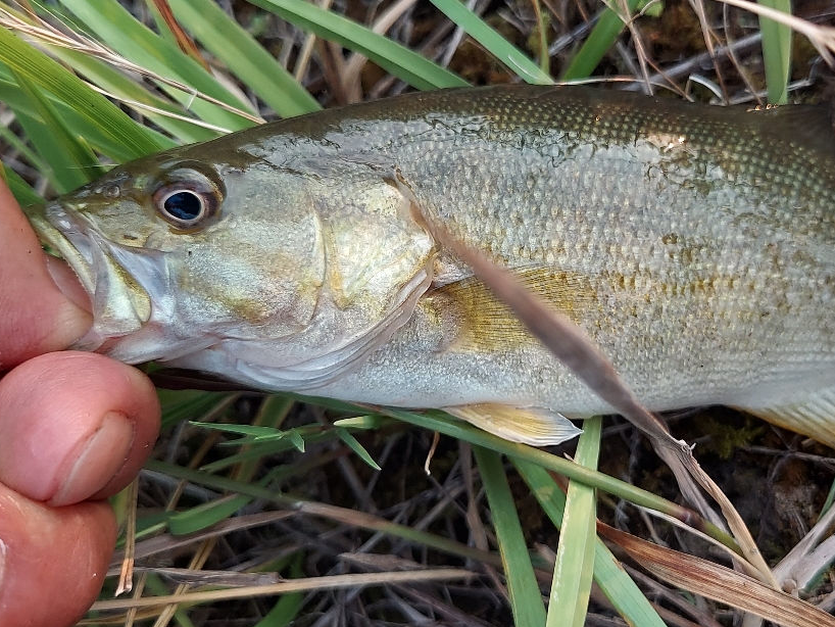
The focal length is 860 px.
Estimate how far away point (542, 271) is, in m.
0.127
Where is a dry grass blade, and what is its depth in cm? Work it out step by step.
Position in the image: (594, 375)
Endpoints: (398, 171), (775, 586)
Span in pixels = √((775 - 398)² + (586 - 171)²) = 561 px
True span ≈ 5.5 cm
Distance = focal length × true span / span in pixels = 860 × 5.5 / 561 = 8.4 cm
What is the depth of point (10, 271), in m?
0.111
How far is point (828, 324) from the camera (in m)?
0.135
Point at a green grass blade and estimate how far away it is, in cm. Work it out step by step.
Position in the image: (548, 464)
Endpoints: (298, 396), (737, 549)
Span in pixels = √((737 - 298)² + (549 - 396)²) = 465 px
True span ≈ 7.0 cm
Distance = focal length × true span / span in pixels = 860 × 7.0 / 465 = 12.9 cm
